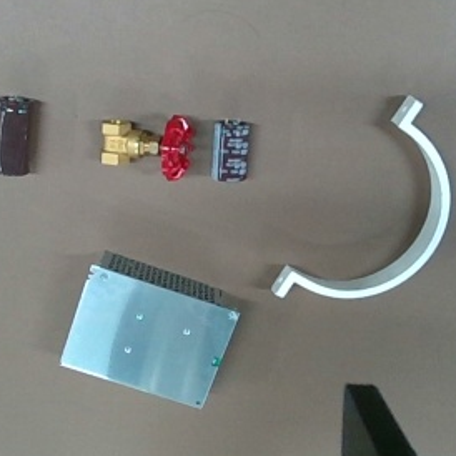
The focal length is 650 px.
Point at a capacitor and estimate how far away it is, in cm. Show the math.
Pixel: (14, 135)
Opposite edges: (16, 176), (19, 97)
Size in the image = √((19 - 16)² + (176 - 97)²) = 79 px
True size ≈ 6.4 cm
Distance from the camera = focal length × true size / size in the image = 650 × 6.4 / 79 = 52.7 cm
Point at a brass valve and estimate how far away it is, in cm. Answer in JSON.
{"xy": [147, 147], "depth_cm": 51.7}
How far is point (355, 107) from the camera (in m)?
0.534
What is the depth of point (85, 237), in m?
0.565
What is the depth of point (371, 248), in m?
0.563
